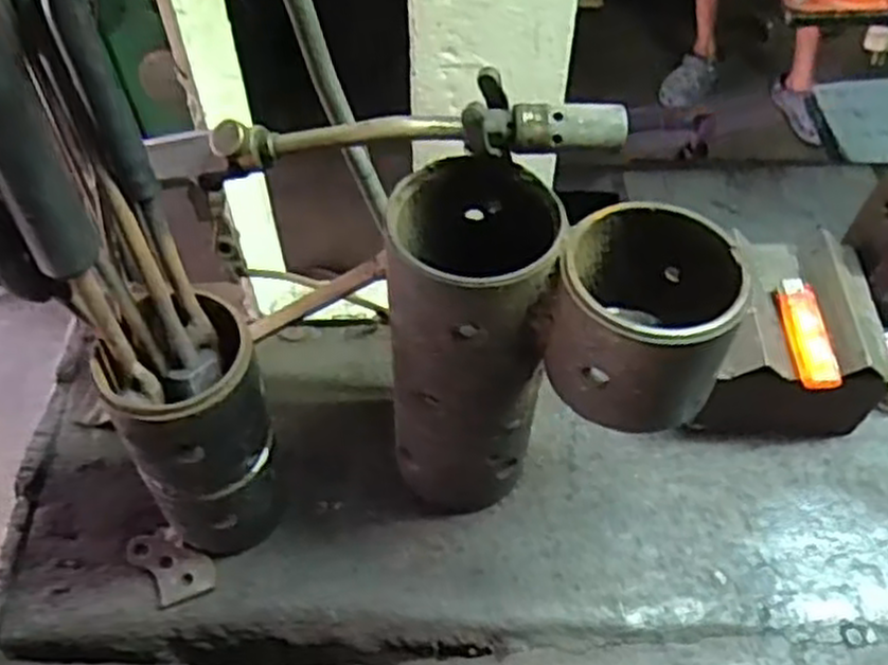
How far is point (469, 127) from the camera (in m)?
0.413
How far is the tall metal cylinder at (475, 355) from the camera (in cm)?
49.6
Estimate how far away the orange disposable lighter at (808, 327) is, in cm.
54.7
